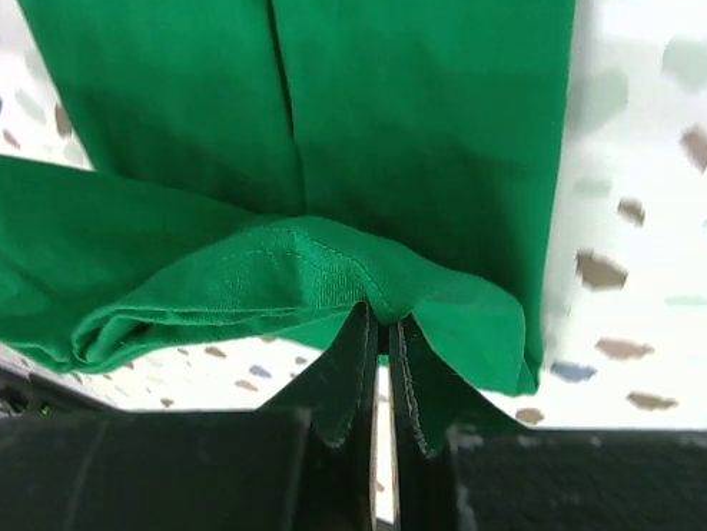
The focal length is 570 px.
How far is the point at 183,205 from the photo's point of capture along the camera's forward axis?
205mm

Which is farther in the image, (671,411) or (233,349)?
(233,349)

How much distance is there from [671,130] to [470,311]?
0.078 metres

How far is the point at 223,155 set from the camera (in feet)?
0.738

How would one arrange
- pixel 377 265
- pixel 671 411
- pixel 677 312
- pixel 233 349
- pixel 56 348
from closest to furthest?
pixel 377 265, pixel 56 348, pixel 677 312, pixel 671 411, pixel 233 349

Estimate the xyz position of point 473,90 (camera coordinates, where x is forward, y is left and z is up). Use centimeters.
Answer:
(16.4, -3.6, 5.2)

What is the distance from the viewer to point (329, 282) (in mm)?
141

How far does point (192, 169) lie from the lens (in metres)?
0.237

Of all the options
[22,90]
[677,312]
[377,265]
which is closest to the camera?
[377,265]

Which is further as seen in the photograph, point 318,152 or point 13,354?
point 13,354

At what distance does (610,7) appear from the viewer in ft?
0.456

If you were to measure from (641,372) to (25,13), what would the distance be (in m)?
0.284

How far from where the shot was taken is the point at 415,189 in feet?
0.641

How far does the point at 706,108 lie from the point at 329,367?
0.410ft

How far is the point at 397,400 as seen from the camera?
84mm

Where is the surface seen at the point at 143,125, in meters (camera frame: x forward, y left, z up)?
(0.234, 0.086, 0.058)

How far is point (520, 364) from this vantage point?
215mm

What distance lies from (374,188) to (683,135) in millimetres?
100

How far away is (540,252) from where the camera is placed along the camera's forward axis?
19.0 centimetres

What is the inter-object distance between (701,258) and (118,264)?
0.184 meters

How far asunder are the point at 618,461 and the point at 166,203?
192mm

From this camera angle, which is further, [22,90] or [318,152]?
[22,90]

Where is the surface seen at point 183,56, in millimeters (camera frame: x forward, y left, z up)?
(204, 61, 76)
